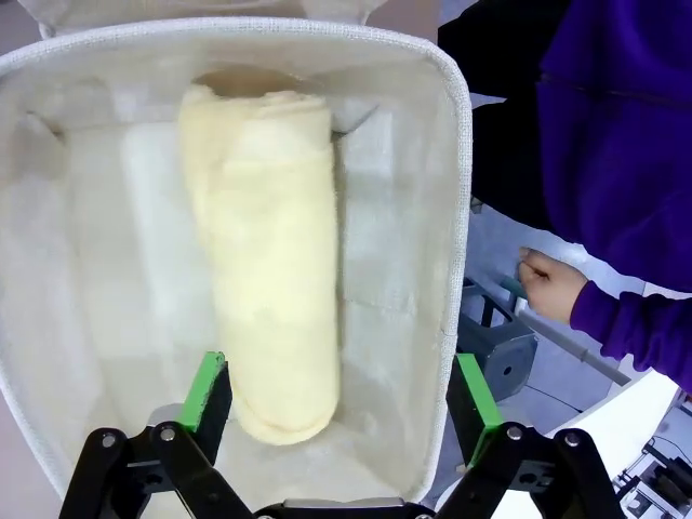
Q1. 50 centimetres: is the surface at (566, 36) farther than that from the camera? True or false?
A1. False.

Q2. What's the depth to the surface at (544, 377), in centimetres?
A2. About 176.5 centimetres.

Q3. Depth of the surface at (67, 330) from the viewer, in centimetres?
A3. It's about 19.4 centimetres away.

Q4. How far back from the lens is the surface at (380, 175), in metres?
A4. That's 0.231 metres.

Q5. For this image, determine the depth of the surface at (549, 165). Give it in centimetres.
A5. Approximately 40.9 centimetres.

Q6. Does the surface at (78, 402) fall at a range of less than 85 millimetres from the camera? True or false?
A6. False.

